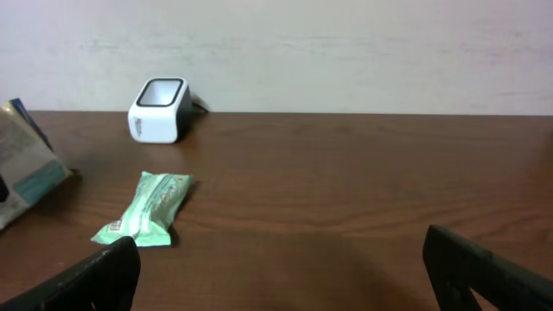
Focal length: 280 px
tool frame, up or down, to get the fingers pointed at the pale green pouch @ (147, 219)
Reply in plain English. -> In gripper coordinates, pointing straight at the pale green pouch @ (147, 219) requires the gripper to move down.
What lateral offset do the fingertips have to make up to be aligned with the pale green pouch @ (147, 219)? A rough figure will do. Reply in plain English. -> With respect to the gripper tips, the lateral displacement of the pale green pouch @ (147, 219) is 13 centimetres left.
